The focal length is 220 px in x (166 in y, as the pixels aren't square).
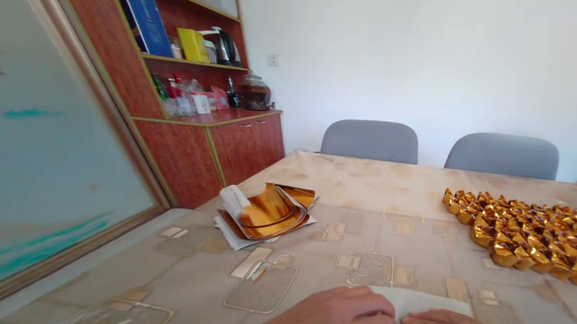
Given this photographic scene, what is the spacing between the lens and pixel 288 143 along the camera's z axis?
2.080 metres

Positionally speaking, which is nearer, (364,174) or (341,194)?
(341,194)

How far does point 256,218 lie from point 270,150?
1.519m

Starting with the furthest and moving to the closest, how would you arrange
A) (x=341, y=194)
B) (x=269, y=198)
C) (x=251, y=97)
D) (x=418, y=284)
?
(x=251, y=97) → (x=341, y=194) → (x=269, y=198) → (x=418, y=284)

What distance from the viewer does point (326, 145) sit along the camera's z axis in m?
0.910

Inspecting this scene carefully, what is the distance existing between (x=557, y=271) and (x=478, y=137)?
0.628 metres

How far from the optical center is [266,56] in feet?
5.947

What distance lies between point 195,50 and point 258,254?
153.7 cm

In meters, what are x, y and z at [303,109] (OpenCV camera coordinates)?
(0.129, -0.539, 1.834)

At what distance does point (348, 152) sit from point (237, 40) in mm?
1435

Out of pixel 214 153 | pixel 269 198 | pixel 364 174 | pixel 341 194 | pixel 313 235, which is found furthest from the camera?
pixel 214 153

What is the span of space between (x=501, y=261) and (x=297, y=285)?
1.106 feet

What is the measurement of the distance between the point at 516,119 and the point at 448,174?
1216 mm

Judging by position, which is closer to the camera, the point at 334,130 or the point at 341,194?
the point at 341,194

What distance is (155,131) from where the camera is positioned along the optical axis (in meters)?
1.527

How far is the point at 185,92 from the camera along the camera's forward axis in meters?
1.593

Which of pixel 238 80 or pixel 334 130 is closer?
pixel 334 130

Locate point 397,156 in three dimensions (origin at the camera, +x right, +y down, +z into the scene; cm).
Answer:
(41.6, -3.5, 78.9)

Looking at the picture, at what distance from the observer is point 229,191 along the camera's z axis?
0.485 metres

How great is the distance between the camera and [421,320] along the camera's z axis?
0.602 ft

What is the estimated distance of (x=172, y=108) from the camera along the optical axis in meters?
1.507

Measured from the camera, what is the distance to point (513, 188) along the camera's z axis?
487 mm

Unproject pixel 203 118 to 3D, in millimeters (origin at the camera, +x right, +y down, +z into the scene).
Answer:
(-480, -344, 1647)
